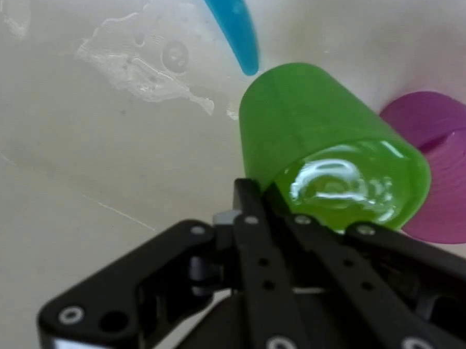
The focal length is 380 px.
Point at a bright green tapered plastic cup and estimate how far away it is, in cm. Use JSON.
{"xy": [347, 173], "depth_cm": 18.1}
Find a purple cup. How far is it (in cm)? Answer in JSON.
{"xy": [463, 140], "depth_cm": 26.0}
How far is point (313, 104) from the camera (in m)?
0.168
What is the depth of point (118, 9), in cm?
27.4
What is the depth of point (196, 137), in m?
0.315
